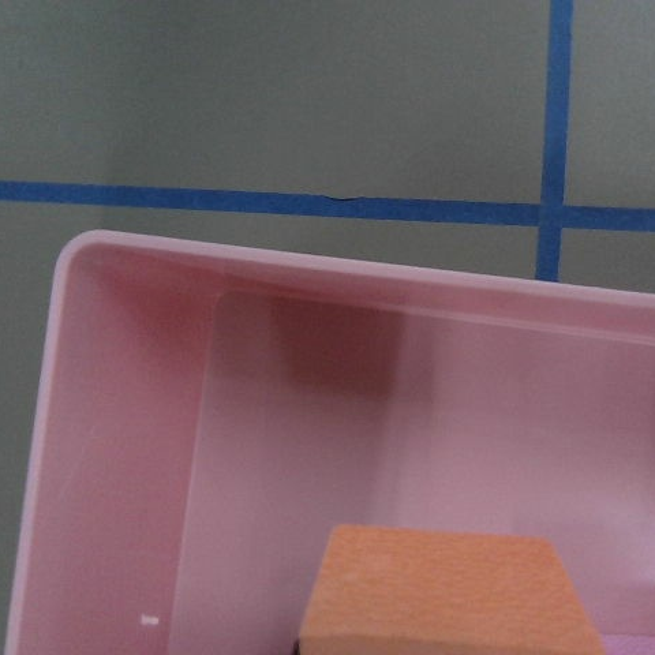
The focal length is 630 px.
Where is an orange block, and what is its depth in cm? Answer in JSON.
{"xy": [397, 592], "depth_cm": 12.6}
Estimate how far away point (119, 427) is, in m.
0.240
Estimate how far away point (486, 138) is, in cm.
28.0
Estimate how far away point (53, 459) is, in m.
0.207
